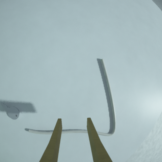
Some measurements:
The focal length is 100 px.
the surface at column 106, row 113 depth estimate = 7.7 inches.
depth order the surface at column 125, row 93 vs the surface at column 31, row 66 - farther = The surface at column 125, row 93.
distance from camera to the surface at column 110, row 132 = 7.6 inches.
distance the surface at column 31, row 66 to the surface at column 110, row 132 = 8.4 inches.
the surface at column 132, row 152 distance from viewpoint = 7.8 inches.
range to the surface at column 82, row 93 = 7.5 inches.
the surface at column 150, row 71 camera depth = 9.3 inches.
